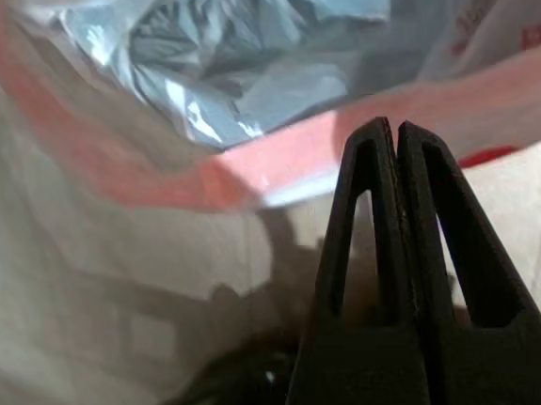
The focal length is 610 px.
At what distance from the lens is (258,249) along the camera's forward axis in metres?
0.655

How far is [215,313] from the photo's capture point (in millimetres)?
715

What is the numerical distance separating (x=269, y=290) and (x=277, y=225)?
7.8 cm

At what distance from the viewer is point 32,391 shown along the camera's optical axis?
95.9 centimetres

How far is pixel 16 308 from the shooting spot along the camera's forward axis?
878 mm

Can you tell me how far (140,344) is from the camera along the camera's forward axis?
2.623 ft

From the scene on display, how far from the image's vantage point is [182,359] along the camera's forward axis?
2.556 feet

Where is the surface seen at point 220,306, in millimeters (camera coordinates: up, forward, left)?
(-118, 711, 54)

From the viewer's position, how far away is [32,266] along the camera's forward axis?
2.692ft

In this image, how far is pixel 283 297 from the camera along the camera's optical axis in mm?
673

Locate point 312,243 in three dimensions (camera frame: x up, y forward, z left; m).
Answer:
(-0.043, 0.632, -0.046)

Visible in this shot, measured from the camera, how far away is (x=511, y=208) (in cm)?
53.5

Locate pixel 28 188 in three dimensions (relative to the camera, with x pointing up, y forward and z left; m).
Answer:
(0.018, 0.759, 0.282)

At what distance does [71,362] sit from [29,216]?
22.6 centimetres
